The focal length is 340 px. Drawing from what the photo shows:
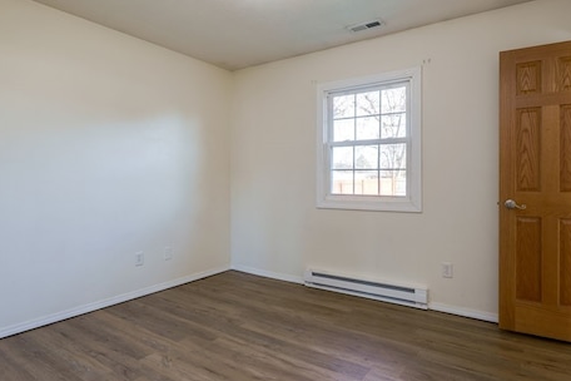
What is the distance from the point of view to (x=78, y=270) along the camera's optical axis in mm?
3098

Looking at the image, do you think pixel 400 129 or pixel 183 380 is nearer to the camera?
pixel 183 380

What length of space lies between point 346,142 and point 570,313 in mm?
2327

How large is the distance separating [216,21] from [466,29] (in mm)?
2234

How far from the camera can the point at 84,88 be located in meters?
3.08

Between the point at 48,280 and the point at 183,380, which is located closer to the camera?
the point at 183,380

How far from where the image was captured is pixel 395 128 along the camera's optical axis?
342 centimetres

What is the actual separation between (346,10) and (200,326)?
114 inches

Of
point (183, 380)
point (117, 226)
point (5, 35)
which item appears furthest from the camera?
point (117, 226)

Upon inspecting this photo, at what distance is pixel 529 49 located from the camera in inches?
101

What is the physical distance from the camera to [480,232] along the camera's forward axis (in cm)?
296

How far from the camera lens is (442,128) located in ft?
10.2

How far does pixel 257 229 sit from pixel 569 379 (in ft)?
10.3

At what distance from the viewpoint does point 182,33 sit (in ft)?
11.0

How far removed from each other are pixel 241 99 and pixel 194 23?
4.71ft

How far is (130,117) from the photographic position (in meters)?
3.46

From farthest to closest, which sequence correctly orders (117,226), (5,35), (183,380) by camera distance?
(117,226)
(5,35)
(183,380)

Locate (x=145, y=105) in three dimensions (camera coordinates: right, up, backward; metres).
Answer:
(-1.47, 0.90, -3.59)

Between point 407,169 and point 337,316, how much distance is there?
4.97 ft

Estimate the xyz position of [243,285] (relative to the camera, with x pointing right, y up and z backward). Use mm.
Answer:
(-476, -1062, -3950)

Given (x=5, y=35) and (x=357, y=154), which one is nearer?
(x=5, y=35)

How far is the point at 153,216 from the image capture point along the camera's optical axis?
12.2ft

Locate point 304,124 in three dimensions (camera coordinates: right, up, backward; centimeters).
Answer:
(22, 77, -396)
